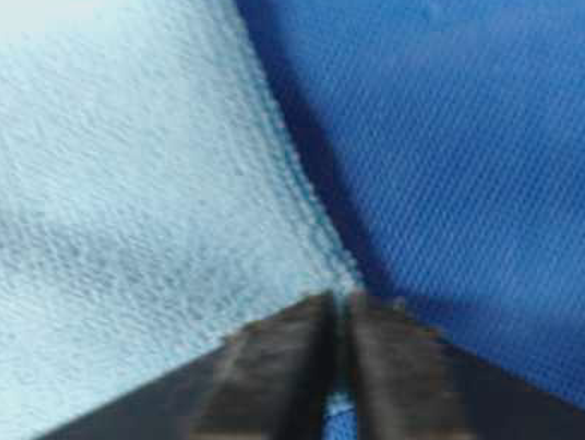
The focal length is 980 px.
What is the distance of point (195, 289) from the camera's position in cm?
17.1

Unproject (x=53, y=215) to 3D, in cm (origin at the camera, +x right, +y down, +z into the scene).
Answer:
(-4.2, -0.1, 17.4)

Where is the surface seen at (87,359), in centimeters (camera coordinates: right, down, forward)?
(-3.6, 2.4, 17.1)

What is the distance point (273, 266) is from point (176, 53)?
42 mm

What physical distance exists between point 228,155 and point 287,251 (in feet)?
0.065

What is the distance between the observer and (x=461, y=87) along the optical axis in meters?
0.168

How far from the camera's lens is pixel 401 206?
0.558ft

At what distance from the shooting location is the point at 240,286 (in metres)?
0.171

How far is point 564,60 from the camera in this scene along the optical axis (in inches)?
6.54

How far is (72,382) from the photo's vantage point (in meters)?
0.171

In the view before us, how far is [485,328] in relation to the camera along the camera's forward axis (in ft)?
0.551

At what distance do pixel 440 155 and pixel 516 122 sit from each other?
0.014 m

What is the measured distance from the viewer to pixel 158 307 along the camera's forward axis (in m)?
0.171

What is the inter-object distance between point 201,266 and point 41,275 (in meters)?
0.028

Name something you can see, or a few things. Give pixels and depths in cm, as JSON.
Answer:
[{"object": "towel", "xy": [57, 197], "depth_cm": 17.5}]
